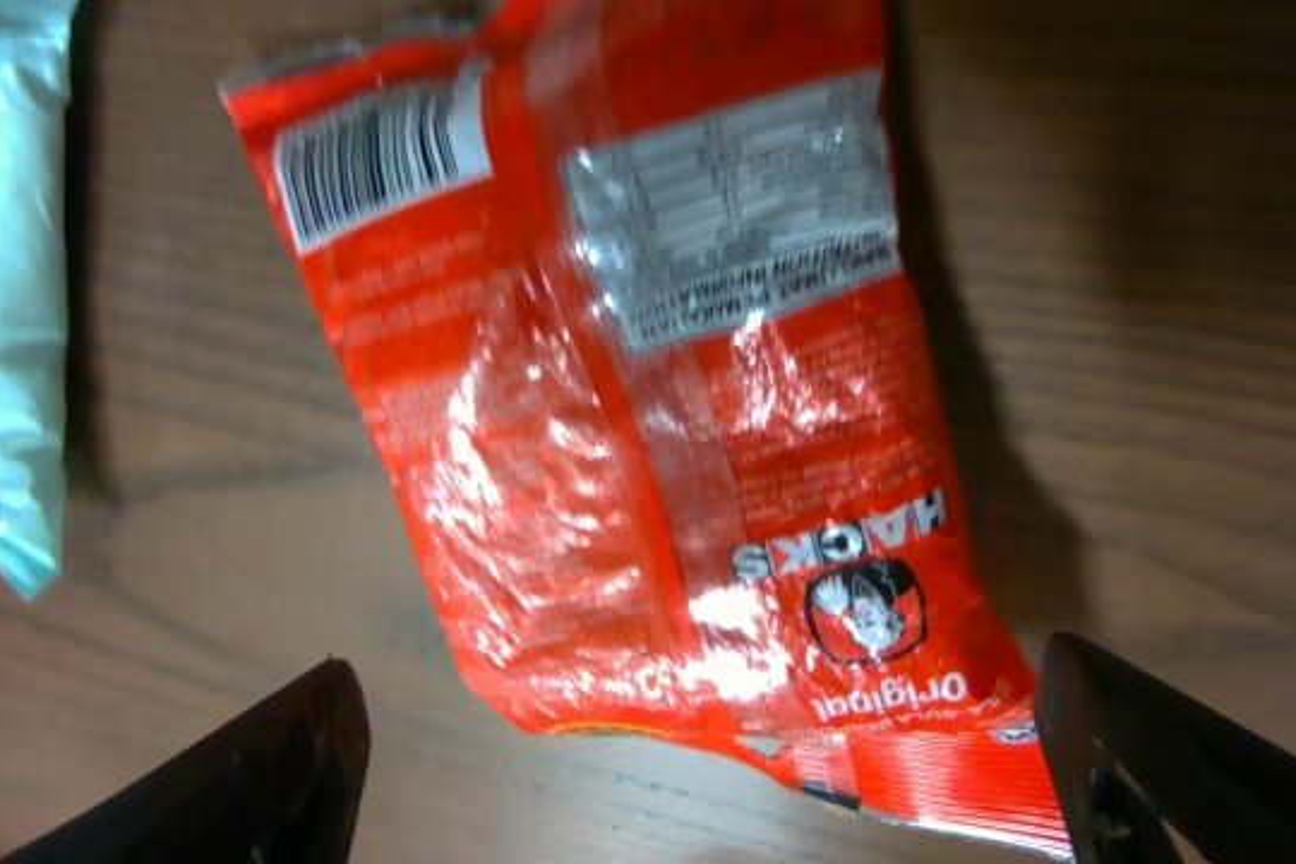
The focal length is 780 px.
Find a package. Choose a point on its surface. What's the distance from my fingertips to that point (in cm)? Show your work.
Where the fingertips would meet: at (680, 714), depth ≈ 9.5 cm
Package: at (579, 181), depth ≈ 10.6 cm
Ahead = object depth - fingertip depth = 10.6 - 9.5 = 1.1 cm
Right of the fingertips ≈ -1.4 cm
Down from the fingertips ≈ -6.9 cm
Distance = √(ahead² + right² + down²) = √(1.1² + (-1.4)² + (-6.9)²) = 7.1 cm
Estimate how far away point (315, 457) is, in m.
0.17
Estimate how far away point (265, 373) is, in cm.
16.6
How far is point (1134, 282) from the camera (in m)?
0.12
